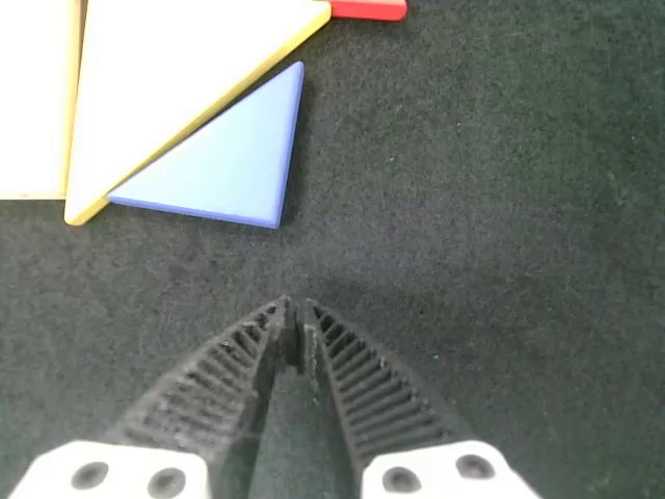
<question>Looking at this photo, what's the depth of point 221,257 (centimeters)?</question>
<answer>Approximately 13.6 cm.</answer>
<question>Estimate how far from the lens point 404,227 is. (Unit: centimeters)</question>
<answer>Roughly 13.5 cm from the viewpoint.</answer>
<question>In this picture, how far from the camera is point 614,273 (centimeters)?</question>
<answer>I'd estimate 13.5 cm.</answer>
<question>How far is point 614,273 located from point 221,257 (centimeters)?</question>
<answer>About 11.2 cm, straight-line.</answer>
